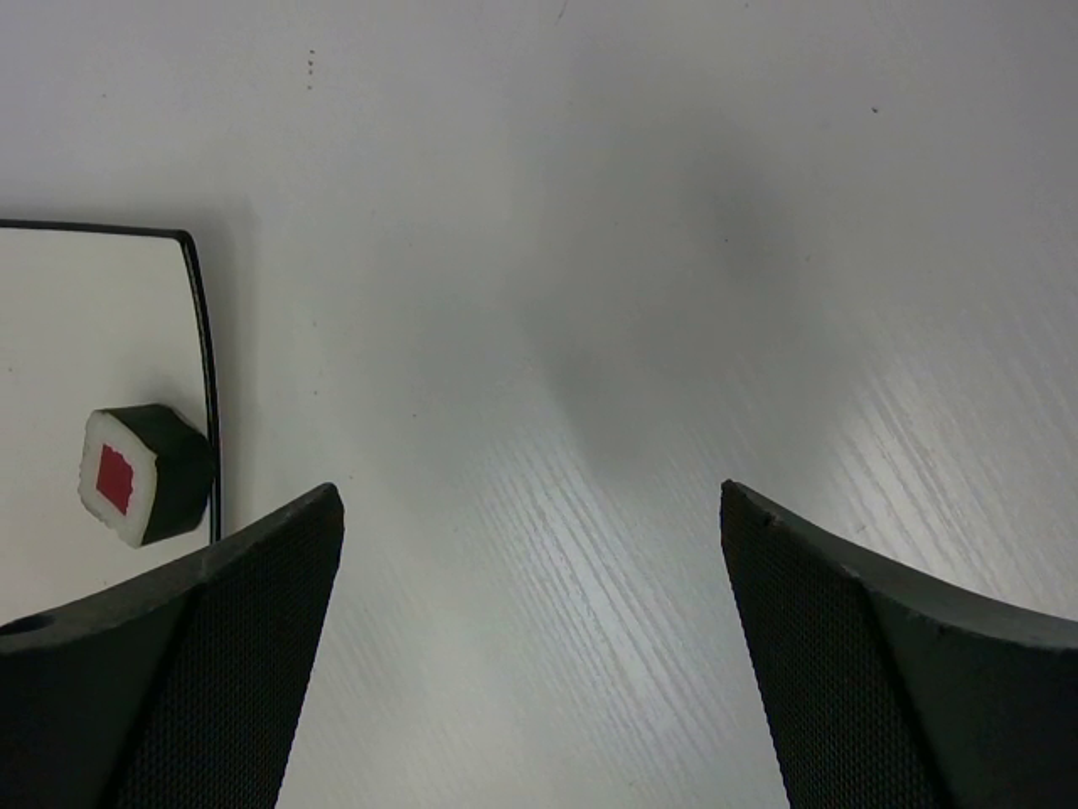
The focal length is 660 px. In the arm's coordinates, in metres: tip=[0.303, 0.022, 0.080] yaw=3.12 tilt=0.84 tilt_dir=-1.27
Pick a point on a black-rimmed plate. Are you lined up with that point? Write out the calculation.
Black-rimmed plate: at (83, 336)
Going straight down, the gripper lands at: (600, 453)
Gap right in the picture ≈ -0.216 m
Gap up in the picture ≈ 0.041 m
Picture right, in the arm's axes = (cos(yaw), sin(yaw)) = (cos(3.12), sin(3.12)) = (-1.000, 0.022)
Picture up, in the arm's axes = (-sin(yaw), cos(yaw)) = (-0.022, -1.000)
Move = gap right × picture right + gap up × picture up = -0.216 × (-1.000, 0.022) + 0.041 × (-0.022, -1.000) = (0.215, -0.046) m
Target = tip + move = (0.303, 0.022) + (0.215, -0.046) = (0.518, -0.024) m
Distance to move = √(0.215² + (-0.046)²) = 0.220 m
Lined up (within 0.02 m)? 0.220 ≥ 0.02, so no
